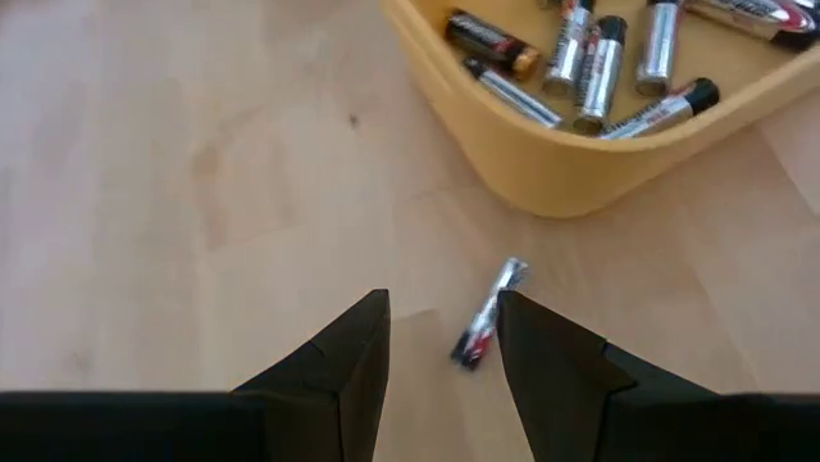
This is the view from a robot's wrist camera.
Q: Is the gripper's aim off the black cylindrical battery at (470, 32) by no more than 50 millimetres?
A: No.
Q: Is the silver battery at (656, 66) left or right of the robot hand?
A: right
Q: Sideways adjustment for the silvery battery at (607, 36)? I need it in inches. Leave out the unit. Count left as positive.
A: -2.8
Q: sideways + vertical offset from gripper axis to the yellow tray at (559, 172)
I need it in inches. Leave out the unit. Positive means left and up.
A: (-1.0, 1.4)
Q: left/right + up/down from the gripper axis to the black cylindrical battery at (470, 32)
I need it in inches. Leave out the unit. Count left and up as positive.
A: (-0.6, 3.0)
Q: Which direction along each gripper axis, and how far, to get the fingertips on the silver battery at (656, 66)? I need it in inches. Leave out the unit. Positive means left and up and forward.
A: (-3.4, 2.5, 3.2)
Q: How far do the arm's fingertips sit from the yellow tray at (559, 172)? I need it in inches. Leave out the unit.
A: 1.7
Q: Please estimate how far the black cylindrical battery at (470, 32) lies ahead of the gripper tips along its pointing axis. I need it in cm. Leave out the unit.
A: 10.3
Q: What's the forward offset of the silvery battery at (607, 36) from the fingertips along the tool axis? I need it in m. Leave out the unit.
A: 0.093
